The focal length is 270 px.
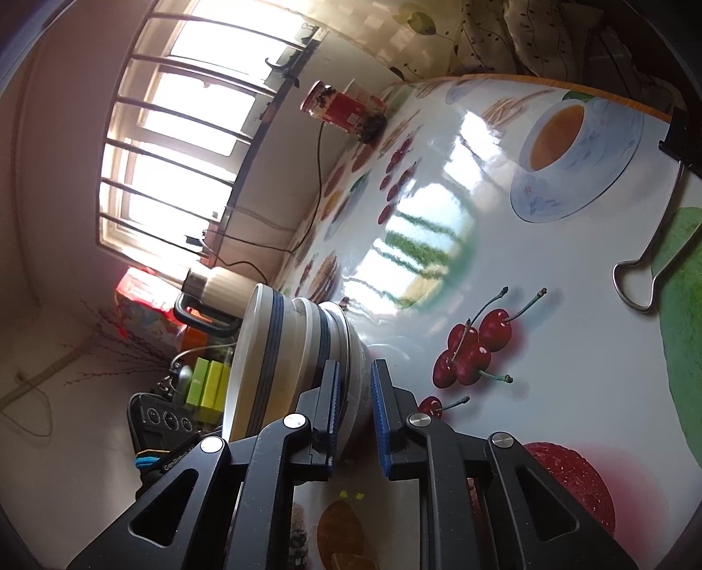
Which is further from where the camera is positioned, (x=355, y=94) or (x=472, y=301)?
(x=355, y=94)

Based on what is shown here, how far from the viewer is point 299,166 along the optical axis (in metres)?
0.635

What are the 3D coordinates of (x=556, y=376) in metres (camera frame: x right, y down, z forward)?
(0.072, 0.028, 0.072)

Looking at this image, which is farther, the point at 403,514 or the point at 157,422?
the point at 157,422

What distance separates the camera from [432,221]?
0.176 metres

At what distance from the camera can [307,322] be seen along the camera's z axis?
0.460 ft

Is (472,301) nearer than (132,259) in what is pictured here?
Yes

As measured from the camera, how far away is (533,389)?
0.078 metres

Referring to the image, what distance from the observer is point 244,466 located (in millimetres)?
62

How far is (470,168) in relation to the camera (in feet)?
0.502

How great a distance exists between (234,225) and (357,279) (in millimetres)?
633

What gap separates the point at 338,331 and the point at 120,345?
129.5 cm

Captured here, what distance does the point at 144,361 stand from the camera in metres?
0.928

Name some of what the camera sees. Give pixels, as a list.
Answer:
- binder clip (677,139)

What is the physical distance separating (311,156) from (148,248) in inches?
29.65

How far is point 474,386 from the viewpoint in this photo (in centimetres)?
10.4

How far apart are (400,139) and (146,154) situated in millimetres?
754

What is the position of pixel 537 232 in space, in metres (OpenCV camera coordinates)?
(0.084, -0.030, 0.097)
